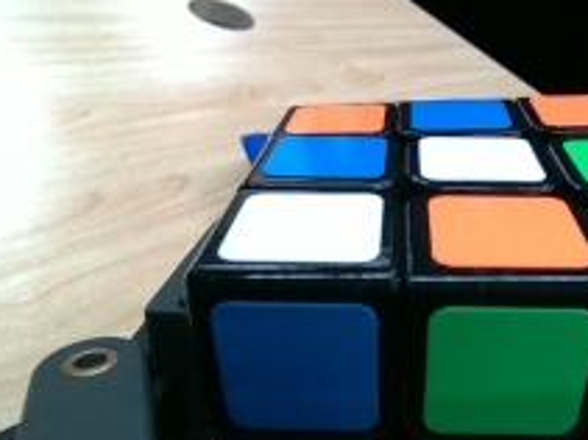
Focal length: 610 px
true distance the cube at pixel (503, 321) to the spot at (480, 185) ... 22 millimeters.
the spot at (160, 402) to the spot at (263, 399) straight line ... 15 millimeters.
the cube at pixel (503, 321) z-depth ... 59 millimeters.
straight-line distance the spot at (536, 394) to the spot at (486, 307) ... 13 millimeters.
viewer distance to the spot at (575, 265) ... 59 millimeters.
